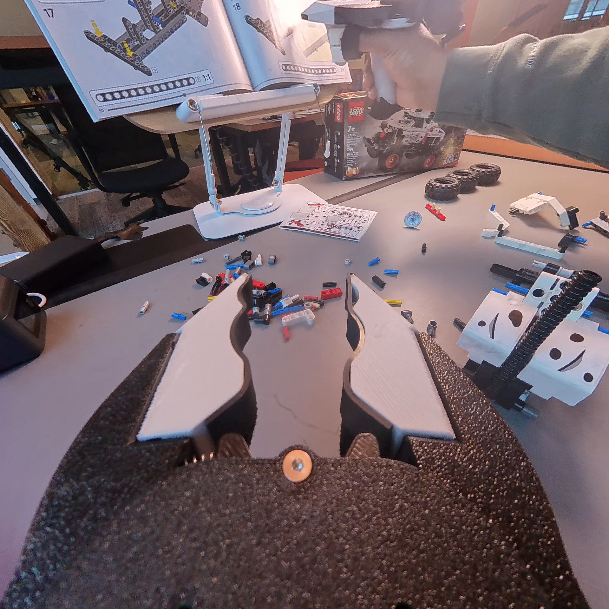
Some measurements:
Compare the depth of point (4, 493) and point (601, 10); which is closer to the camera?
point (4, 493)

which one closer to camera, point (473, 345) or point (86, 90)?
point (473, 345)

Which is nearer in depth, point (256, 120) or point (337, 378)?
point (337, 378)

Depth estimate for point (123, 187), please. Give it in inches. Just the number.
59.8

